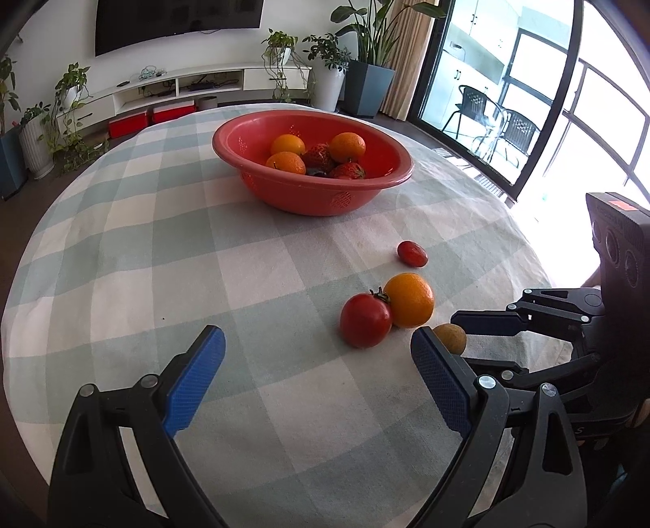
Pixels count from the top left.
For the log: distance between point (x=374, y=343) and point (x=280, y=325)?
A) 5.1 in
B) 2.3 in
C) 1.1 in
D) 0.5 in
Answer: B) 2.3 in
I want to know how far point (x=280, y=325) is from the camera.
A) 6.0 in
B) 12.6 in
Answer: A) 6.0 in
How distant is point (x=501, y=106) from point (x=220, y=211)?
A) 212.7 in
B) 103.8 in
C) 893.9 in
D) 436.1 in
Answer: B) 103.8 in
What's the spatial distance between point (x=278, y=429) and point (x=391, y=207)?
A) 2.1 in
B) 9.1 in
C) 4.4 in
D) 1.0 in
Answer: B) 9.1 in
